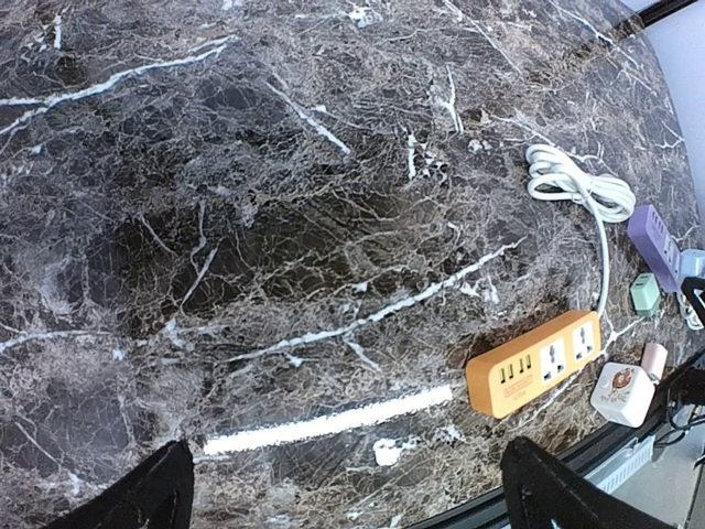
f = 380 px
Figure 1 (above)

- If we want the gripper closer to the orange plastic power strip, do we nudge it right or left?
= right
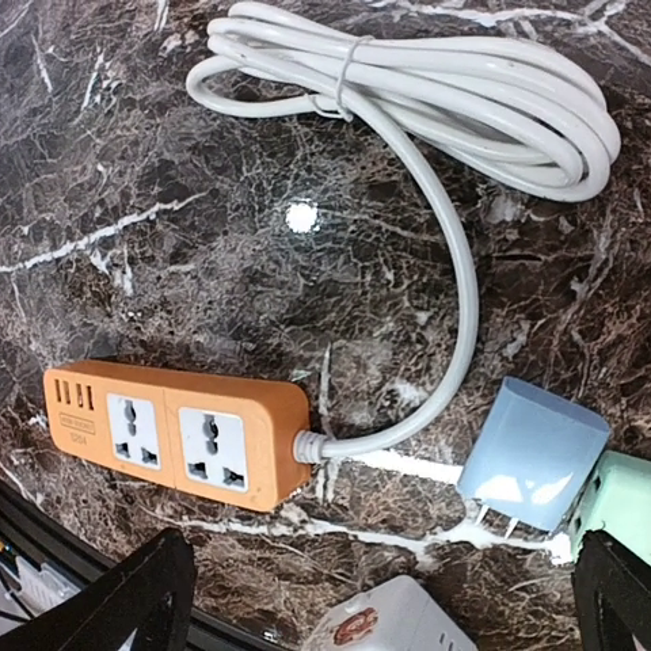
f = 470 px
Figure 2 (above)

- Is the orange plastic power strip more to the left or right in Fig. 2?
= left
